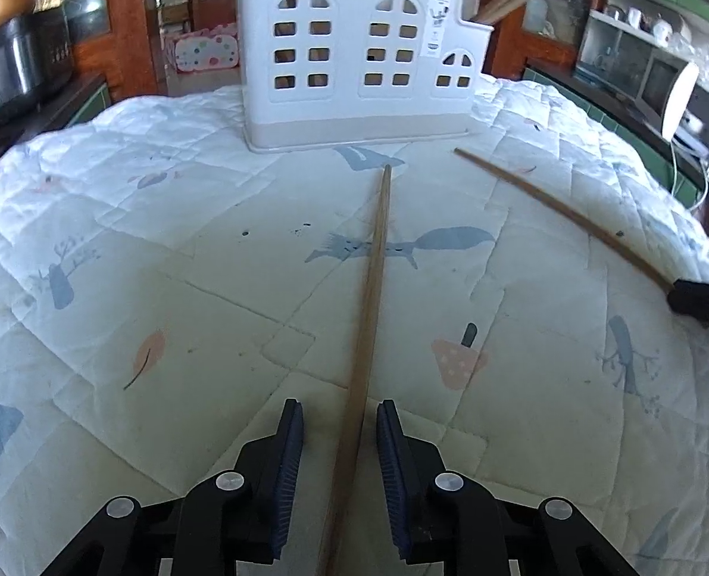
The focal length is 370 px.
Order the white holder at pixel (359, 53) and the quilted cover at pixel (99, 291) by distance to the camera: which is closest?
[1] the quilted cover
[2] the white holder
1

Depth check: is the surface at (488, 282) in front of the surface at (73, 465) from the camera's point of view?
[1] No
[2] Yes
1

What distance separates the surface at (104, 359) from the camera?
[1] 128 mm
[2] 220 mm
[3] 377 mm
1

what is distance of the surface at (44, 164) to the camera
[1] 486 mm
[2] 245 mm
2

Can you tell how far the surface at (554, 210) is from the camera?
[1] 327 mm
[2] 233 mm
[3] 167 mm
2

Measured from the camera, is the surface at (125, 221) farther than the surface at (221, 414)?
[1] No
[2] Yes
2

